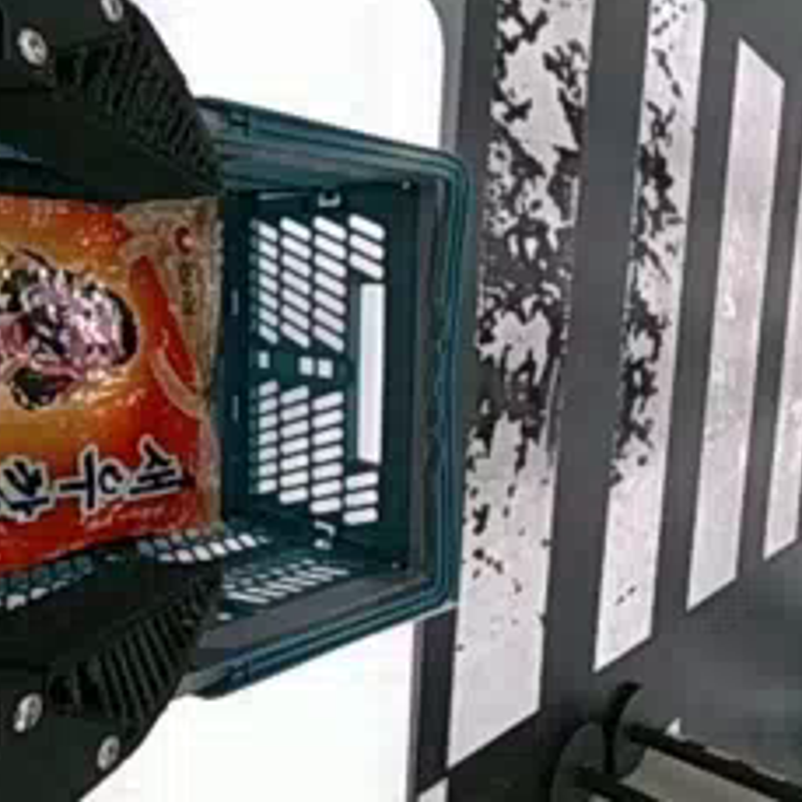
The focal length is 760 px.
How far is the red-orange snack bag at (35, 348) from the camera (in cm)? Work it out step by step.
True span ≈ 15.0 cm
Endpoints: (34, 563), (37, 203)
Span in the image = √((37 - 34)² + (563 - 203)²) = 360 px
Distance from the camera = focal length × true span / span in the image = 760 × 15.0 / 360 = 31.7 cm
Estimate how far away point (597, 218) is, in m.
2.182
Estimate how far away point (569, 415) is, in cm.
218.0
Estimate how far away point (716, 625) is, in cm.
335.7
